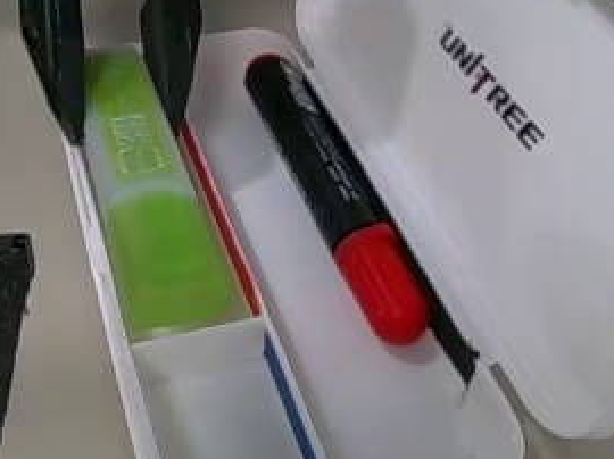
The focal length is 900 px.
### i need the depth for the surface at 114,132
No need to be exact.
9 inches

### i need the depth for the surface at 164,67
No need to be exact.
9 inches

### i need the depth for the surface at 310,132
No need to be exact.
9 inches

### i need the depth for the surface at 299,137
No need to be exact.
9 inches

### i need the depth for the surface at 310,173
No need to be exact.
9 inches

